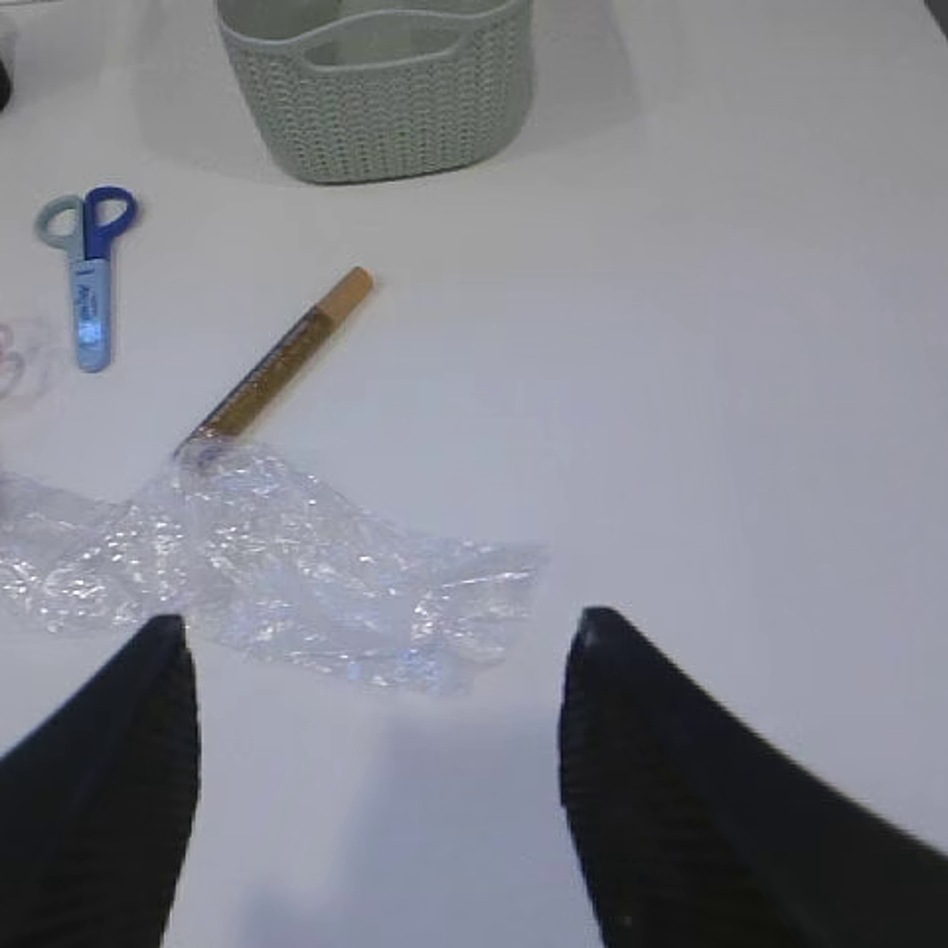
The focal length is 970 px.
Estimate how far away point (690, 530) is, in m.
0.376
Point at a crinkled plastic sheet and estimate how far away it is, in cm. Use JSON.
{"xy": [236, 542], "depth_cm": 39.2}
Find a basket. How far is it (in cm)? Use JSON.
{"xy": [360, 93], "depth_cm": 45.5}
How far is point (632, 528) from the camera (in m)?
0.379
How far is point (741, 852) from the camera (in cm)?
7.0
